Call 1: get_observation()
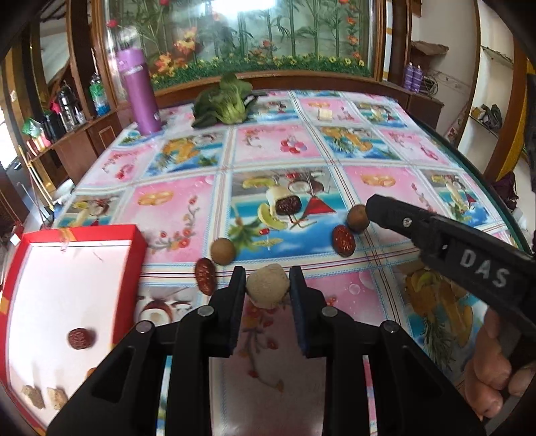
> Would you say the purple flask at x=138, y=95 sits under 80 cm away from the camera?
yes
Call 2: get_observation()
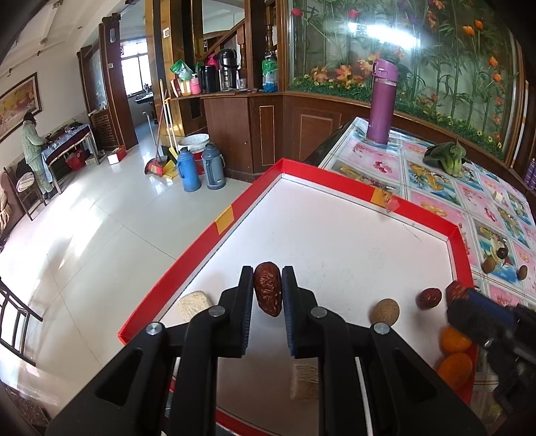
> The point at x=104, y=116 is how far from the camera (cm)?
242.1
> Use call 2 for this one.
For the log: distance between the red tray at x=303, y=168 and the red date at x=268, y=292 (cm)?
18.7
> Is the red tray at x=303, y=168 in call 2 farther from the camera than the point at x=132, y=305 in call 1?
yes
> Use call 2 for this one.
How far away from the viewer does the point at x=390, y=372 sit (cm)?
4.3
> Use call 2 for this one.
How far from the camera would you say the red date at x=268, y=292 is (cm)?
11.1
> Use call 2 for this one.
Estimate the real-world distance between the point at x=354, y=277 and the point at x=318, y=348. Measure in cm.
11.7
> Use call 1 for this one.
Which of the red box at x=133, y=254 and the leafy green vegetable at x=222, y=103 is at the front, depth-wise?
red box
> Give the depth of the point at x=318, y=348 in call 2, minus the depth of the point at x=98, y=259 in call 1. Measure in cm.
-10.2
